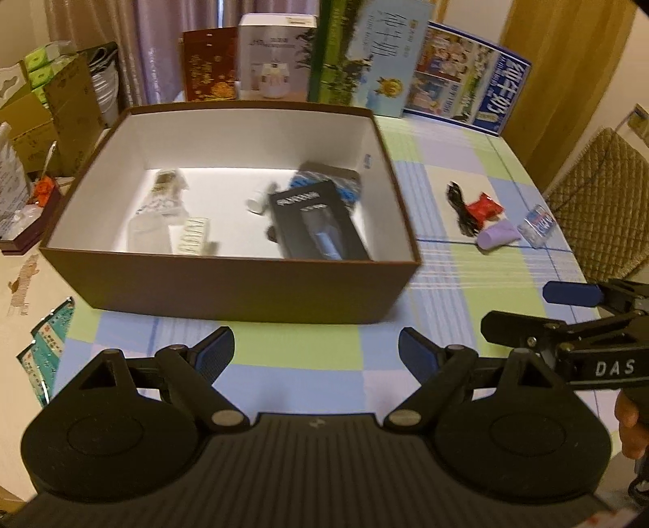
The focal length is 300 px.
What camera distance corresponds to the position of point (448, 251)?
1.308 ft

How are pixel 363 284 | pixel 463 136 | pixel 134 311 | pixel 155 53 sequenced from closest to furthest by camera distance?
pixel 363 284 → pixel 134 311 → pixel 463 136 → pixel 155 53

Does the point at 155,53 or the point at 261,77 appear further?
the point at 155,53

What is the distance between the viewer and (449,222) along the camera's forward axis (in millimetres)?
431

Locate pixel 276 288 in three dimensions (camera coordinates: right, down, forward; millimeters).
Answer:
(-34, 25, 246)

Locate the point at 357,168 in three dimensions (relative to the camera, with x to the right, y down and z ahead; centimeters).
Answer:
(5.9, -13.5, 43.8)

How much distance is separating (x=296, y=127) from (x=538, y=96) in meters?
0.775

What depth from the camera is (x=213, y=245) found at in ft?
1.162

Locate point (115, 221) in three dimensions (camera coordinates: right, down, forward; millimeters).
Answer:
(-268, -50, 336)

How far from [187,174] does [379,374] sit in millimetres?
379

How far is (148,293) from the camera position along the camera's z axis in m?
0.246

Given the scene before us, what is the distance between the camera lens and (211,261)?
21.0 cm

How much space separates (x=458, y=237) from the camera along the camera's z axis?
1.362 feet

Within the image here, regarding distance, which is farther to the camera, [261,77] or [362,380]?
[261,77]

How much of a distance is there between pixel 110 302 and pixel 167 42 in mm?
1415

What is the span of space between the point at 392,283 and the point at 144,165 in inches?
15.81

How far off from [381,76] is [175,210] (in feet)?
1.480

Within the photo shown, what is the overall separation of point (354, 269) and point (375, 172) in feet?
0.566

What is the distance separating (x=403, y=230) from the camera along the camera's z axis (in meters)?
0.261

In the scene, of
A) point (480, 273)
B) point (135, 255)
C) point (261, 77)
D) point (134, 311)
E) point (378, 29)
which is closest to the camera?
point (135, 255)

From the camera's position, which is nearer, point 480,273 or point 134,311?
point 134,311

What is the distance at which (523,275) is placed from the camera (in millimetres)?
392

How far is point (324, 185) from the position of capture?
0.342 meters
